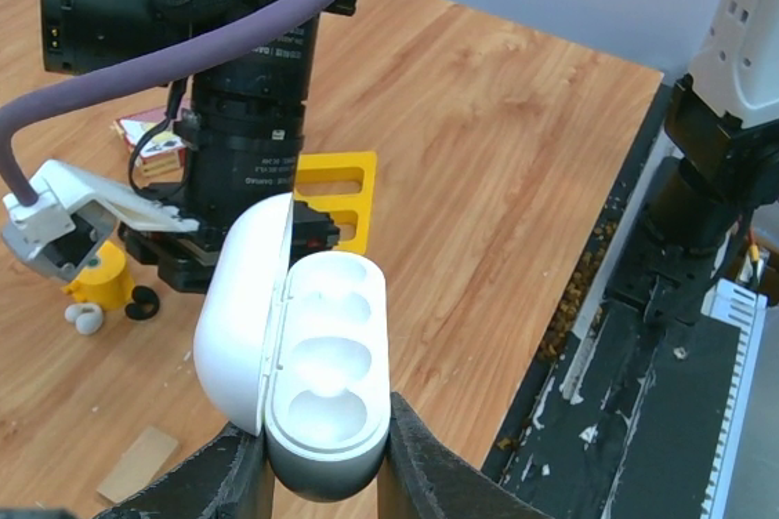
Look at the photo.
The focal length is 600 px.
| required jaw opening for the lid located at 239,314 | 14 mm. |
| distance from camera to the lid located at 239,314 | 106 mm. |
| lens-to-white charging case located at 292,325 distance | 121 mm. |
